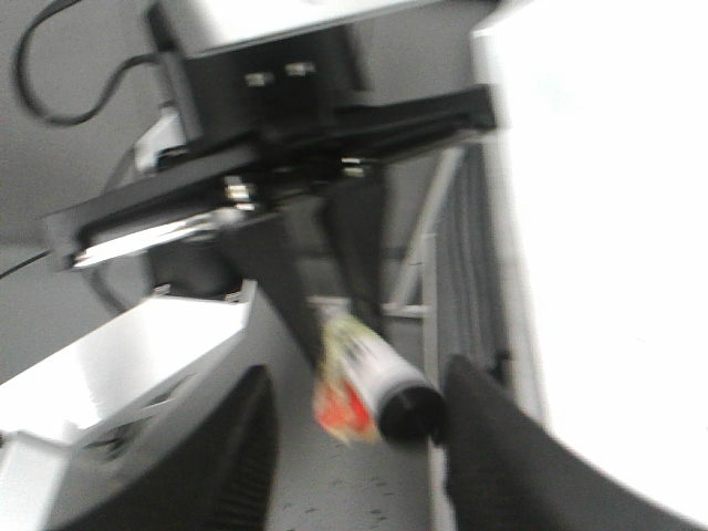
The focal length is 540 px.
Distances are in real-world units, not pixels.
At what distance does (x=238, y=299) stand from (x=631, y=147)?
1.266ft

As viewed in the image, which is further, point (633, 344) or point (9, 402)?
point (9, 402)

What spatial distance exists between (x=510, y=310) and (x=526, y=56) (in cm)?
33.9

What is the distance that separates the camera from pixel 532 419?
0.285ft

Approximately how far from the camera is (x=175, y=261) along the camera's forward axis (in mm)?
504

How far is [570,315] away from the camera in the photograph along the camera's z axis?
43.5cm

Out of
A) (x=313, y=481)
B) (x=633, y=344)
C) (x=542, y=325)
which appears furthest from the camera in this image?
(x=313, y=481)

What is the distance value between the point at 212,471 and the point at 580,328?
0.400 meters

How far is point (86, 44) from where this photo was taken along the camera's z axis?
97.0cm

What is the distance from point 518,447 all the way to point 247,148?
120mm

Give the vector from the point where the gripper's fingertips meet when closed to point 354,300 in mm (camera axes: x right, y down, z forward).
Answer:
(-2, -16, 64)

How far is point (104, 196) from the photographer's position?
6.58 inches

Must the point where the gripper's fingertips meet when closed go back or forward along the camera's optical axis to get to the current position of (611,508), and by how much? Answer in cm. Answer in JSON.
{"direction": "back", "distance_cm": 5.4}

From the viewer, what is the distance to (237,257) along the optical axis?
0.174 m

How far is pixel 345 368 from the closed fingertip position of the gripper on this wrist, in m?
0.030

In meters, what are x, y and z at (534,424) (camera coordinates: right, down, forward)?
(0.027, 0.026, 0.085)

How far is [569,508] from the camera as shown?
0.064 meters

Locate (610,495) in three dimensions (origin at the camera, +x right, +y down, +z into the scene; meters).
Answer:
(0.031, 0.029, 0.067)

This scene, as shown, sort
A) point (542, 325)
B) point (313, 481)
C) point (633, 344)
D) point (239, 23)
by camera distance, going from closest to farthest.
point (239, 23) < point (633, 344) < point (542, 325) < point (313, 481)

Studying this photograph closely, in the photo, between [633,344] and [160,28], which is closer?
[160,28]

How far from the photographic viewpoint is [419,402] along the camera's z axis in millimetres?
118

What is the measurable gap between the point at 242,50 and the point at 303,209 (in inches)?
2.09

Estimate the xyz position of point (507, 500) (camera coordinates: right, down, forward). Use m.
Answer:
(0.020, 0.033, 0.074)

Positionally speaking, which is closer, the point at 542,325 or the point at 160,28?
the point at 160,28

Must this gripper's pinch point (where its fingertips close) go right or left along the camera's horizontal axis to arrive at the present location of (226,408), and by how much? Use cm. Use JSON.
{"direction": "left", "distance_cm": 2.3}

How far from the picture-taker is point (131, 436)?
590mm

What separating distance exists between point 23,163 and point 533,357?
1125 mm
